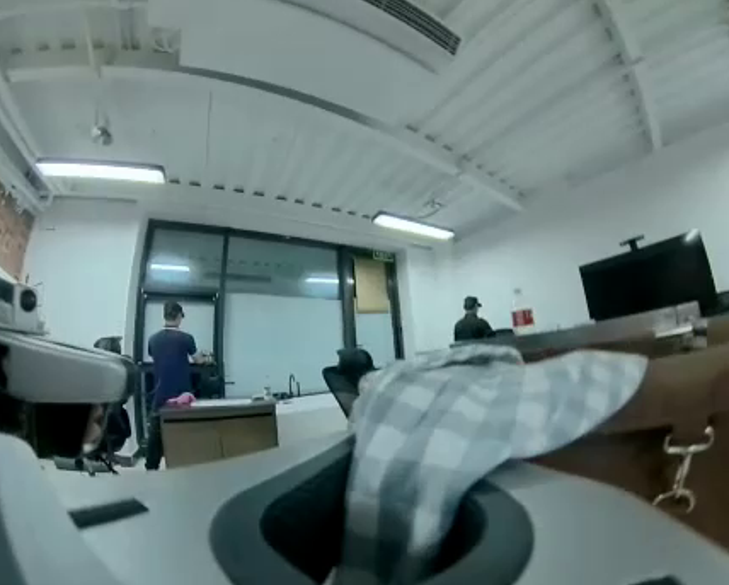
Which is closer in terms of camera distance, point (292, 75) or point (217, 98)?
point (292, 75)

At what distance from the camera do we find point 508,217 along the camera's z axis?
3263mm

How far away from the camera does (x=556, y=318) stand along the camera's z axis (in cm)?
267.7

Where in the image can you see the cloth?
(469, 406)

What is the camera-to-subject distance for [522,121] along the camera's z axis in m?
1.881

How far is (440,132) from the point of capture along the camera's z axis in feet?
6.867

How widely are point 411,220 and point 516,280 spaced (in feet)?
5.564

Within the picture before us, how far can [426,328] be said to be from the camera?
3.820 meters

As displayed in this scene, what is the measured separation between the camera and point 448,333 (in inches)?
156.19

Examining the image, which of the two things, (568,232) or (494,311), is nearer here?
(568,232)

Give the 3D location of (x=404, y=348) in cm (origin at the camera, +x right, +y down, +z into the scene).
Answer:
(62.2, 88.1, 392.7)

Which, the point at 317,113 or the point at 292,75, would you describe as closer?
the point at 292,75

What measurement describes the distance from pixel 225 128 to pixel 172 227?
5.288ft

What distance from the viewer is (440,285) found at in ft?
13.532

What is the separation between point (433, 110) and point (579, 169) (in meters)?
2.106

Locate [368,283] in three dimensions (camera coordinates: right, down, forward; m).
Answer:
(0.063, -0.131, 3.931)

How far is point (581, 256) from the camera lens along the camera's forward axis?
7.954 feet

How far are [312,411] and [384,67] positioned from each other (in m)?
2.783
